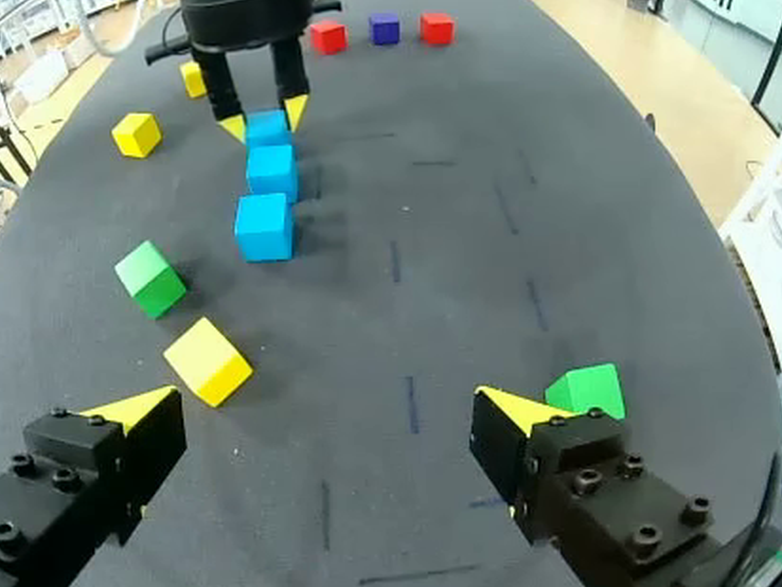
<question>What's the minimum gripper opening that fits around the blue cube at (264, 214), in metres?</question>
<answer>Best guess: 0.034 m.</answer>
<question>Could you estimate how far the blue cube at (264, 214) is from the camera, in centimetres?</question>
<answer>I'd estimate 23.5 cm.</answer>
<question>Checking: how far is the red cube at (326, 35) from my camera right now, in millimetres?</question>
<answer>I'd say 395 mm.</answer>
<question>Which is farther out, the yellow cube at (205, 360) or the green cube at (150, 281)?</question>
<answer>I'd go with the green cube.</answer>
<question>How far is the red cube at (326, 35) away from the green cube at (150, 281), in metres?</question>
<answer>I get 0.328 m.</answer>
